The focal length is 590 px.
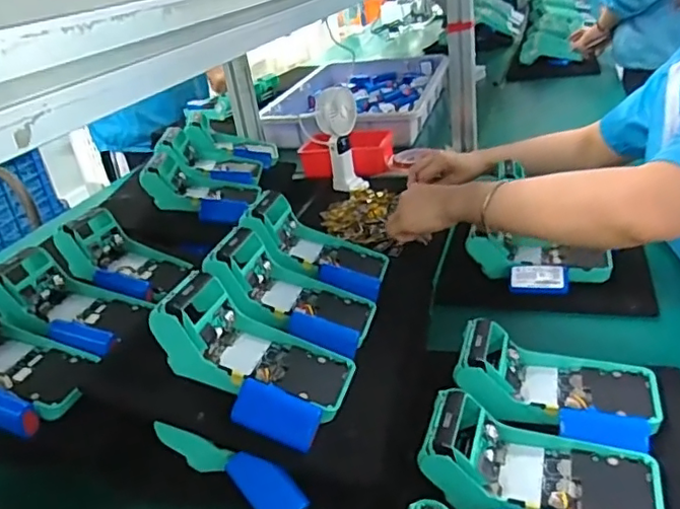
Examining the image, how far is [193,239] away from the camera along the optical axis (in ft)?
2.746

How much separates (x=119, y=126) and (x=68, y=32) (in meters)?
1.492

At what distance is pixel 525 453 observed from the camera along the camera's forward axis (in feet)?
1.592

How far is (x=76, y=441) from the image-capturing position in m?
0.545

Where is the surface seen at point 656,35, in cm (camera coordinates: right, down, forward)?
(74.9, -51.8, 139.2)

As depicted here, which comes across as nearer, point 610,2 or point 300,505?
point 300,505

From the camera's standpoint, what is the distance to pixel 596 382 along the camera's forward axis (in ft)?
1.785

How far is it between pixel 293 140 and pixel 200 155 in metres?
0.360

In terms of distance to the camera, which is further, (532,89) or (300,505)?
(532,89)

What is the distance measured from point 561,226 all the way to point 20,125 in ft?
1.719

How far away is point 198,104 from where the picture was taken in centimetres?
156.4

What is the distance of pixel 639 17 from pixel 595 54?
244 millimetres

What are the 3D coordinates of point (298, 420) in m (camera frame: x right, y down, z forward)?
(-0.032, 0.130, 0.459)

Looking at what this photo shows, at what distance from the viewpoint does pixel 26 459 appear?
21.98 inches

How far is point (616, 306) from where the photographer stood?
2.199ft

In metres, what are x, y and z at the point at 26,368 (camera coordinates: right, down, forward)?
(-0.302, 0.110, 0.568)

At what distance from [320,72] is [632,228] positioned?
1326 mm

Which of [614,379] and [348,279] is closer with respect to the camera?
[614,379]

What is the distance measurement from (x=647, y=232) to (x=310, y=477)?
390 millimetres

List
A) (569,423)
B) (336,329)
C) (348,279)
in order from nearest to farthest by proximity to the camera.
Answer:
(569,423)
(336,329)
(348,279)

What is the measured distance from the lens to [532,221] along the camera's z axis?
627 millimetres

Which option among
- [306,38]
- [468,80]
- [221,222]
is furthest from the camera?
[306,38]

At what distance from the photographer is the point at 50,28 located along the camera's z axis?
8.49 inches
